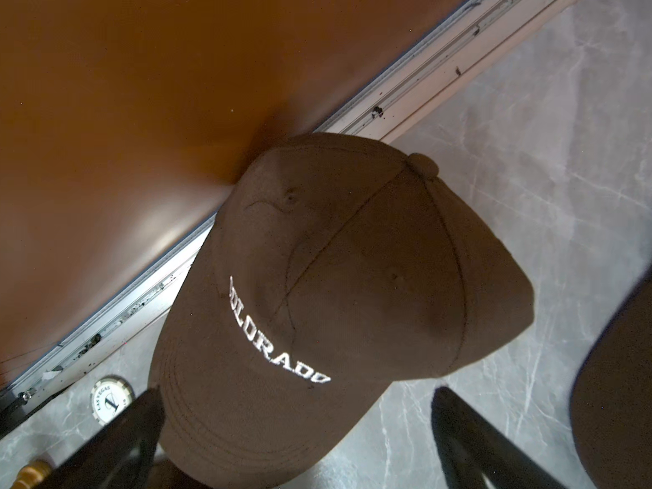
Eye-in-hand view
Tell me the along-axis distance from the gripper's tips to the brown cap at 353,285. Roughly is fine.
0.03 m
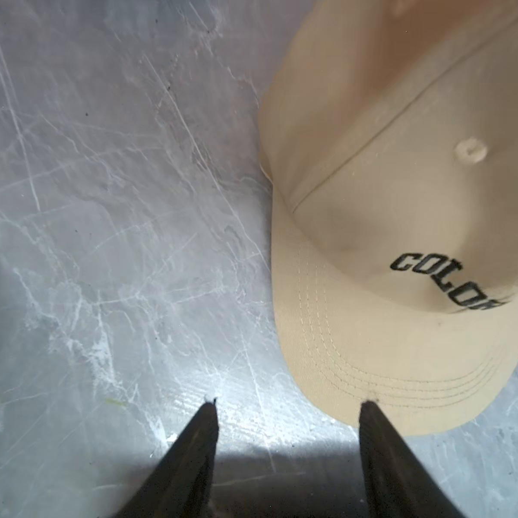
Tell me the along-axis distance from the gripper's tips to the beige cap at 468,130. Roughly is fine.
0.03 m
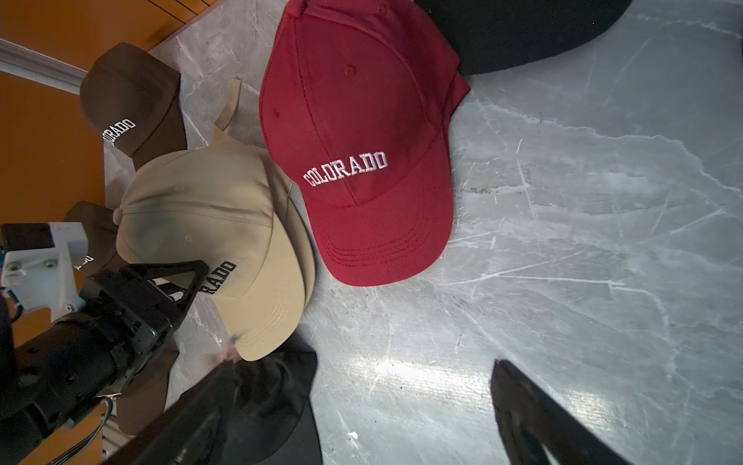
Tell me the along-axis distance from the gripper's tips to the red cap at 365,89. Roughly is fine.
0.15 m
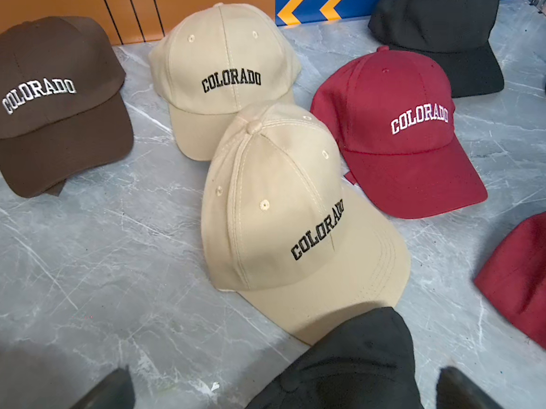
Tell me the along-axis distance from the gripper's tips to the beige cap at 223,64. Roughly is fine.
0.37 m
